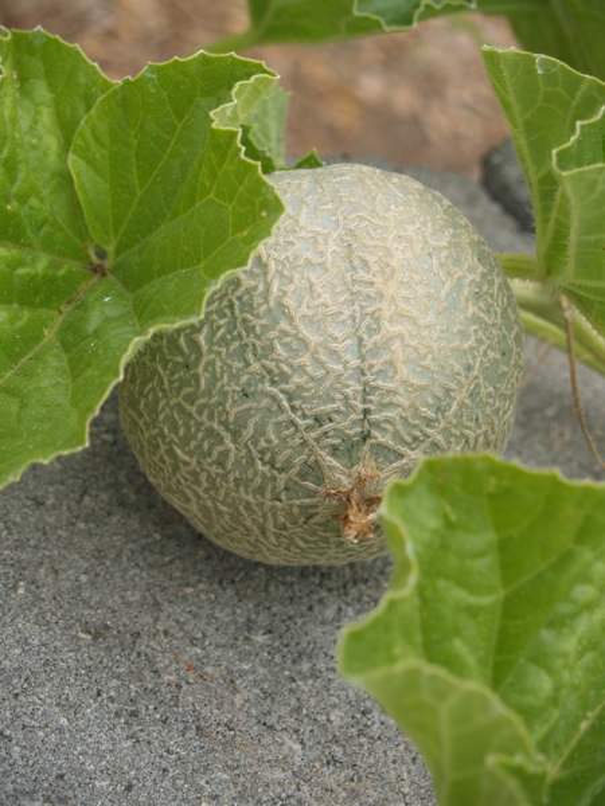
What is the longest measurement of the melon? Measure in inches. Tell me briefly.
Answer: Best guess, 5.1 inches.
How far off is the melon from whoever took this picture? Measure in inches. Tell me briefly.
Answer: Depth: 21.1 inches.
